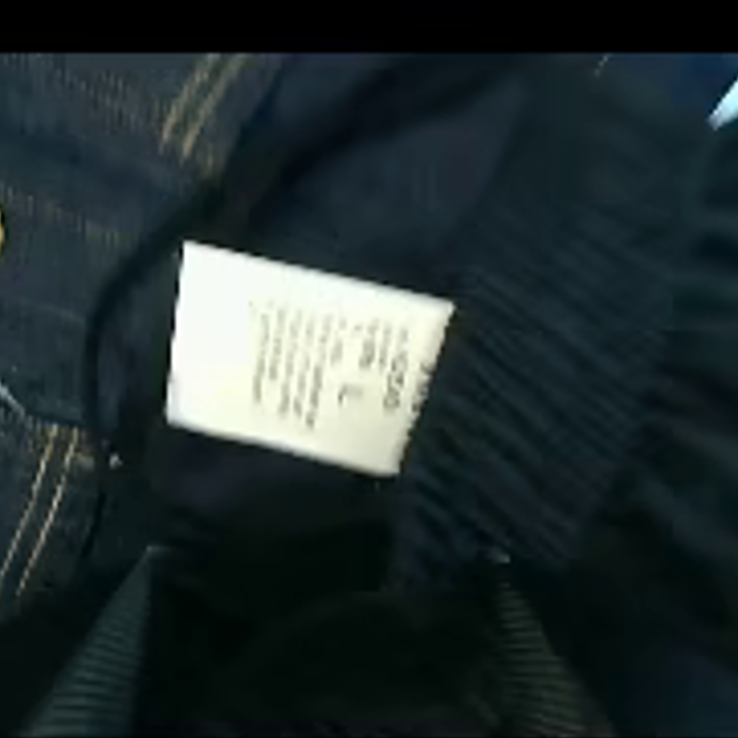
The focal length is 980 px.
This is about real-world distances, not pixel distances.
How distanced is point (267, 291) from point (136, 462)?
58mm

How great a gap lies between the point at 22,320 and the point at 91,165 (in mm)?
45

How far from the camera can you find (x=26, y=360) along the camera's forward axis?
257mm

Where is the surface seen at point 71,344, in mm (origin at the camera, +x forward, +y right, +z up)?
(258, -79, 7)

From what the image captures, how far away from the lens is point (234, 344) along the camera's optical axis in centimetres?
25.7

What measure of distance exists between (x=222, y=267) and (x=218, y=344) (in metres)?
0.020

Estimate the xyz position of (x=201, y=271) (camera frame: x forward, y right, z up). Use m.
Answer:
(0.256, -0.044, 0.026)

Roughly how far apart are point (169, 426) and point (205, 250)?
47mm

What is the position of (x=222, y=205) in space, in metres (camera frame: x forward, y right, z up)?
(0.260, -0.039, 0.043)

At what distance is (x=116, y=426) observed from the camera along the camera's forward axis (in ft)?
0.849

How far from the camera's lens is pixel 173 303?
25.6 centimetres

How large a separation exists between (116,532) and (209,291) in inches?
2.74

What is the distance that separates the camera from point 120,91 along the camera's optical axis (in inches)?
10.18

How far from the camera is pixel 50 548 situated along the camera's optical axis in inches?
10.13

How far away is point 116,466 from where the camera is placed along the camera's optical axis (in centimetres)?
26.0

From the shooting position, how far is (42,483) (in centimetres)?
25.8

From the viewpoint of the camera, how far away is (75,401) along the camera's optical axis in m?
0.258
